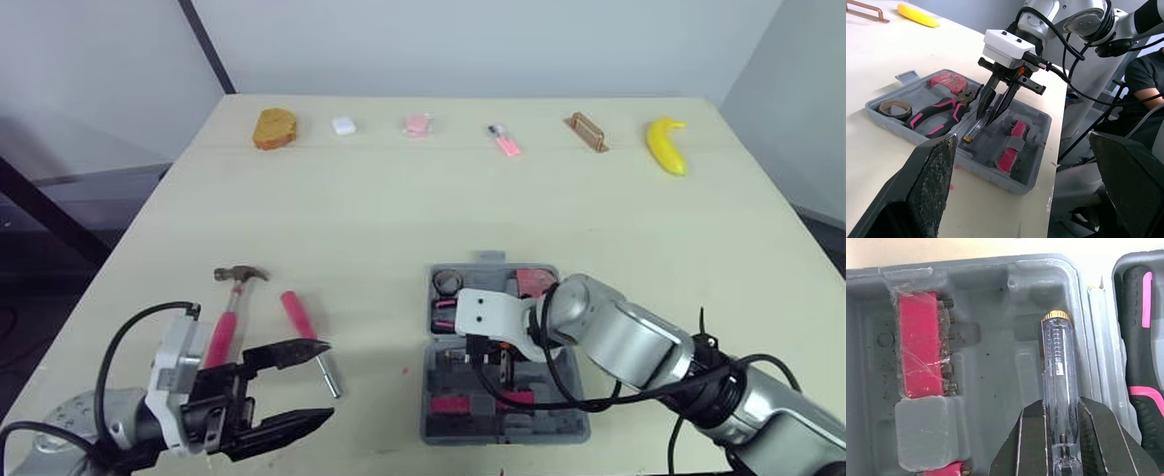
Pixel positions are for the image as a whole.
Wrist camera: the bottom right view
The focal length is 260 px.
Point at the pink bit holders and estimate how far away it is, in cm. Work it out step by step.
Pixel: (923, 345)
Edges: (917, 292), (923, 396)
Apparent span = √((923 − 917)² + (396 − 292)²) = 104 px
Physical span ≈ 4.6 cm
Depth = focal length × physical span ÷ apparent span = 260 × 4.6 ÷ 104 = 11.5 cm
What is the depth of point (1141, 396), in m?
0.113
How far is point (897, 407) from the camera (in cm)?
10.9
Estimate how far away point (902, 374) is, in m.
0.111
